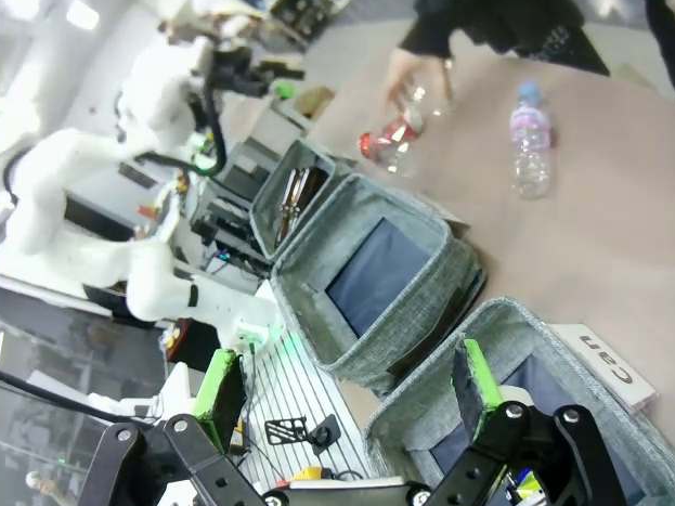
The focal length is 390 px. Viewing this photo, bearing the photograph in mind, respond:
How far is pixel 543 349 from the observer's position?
0.35 metres

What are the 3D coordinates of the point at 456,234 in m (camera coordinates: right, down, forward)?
(0.162, -0.025, 0.519)

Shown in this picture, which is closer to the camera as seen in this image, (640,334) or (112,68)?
(640,334)

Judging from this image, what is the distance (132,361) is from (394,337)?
4.61 meters

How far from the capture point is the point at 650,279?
29.8 cm

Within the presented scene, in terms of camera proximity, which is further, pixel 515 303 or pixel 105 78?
pixel 105 78

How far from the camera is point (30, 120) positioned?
3.56 metres

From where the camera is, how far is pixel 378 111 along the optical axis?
2.721 ft

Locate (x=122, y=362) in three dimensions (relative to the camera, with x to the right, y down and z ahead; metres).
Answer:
(-2.516, 1.271, 4.016)

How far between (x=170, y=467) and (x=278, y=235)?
77.2 centimetres

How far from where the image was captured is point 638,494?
0.21 metres

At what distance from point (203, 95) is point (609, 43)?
178.4cm

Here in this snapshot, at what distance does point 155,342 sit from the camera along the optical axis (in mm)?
4371

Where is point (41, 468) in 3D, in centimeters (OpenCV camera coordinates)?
(-271.4, 195.6, 246.2)

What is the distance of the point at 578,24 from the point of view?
90.7 cm

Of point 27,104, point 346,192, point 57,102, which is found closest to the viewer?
point 346,192

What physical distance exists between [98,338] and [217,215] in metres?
2.81

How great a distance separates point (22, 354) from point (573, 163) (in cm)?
451.5

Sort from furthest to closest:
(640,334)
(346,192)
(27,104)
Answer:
(27,104), (346,192), (640,334)

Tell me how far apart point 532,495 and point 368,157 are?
2.090ft

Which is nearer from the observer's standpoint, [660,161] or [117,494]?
[117,494]

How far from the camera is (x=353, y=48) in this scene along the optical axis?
408.9 cm

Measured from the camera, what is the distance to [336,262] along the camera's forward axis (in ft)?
2.23
